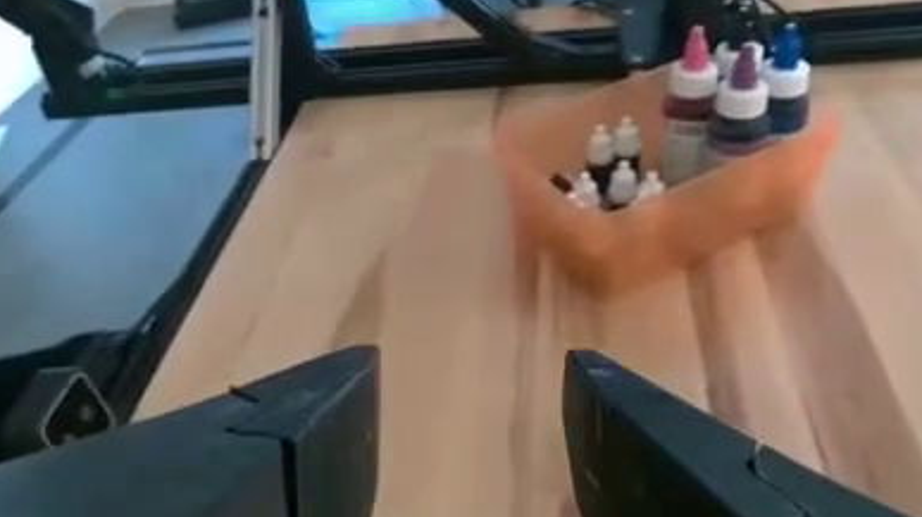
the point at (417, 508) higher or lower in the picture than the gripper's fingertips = lower
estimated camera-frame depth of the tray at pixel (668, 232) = 45.3 cm
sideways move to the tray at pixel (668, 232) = right: 14.1 cm
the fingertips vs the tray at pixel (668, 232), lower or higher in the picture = lower
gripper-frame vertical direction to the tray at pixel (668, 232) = down
